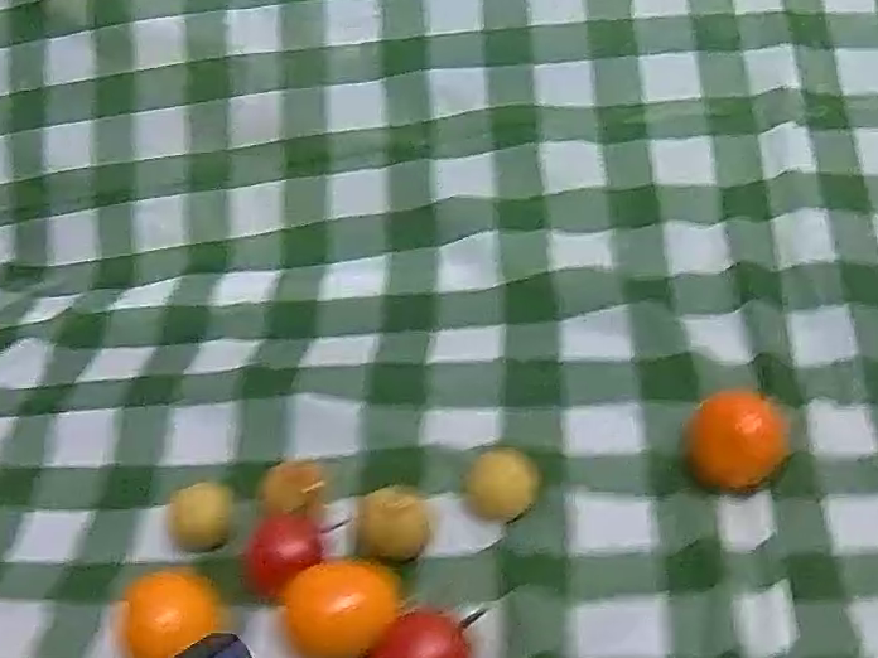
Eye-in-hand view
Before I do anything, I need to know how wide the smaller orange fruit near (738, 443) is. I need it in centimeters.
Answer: Something like 4.1 cm.
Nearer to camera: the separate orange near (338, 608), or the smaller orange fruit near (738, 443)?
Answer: That's the separate orange.
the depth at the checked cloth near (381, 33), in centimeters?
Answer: Estimated at 51.7 cm.
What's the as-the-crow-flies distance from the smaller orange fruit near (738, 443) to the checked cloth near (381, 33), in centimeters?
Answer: Close to 33.4 cm.
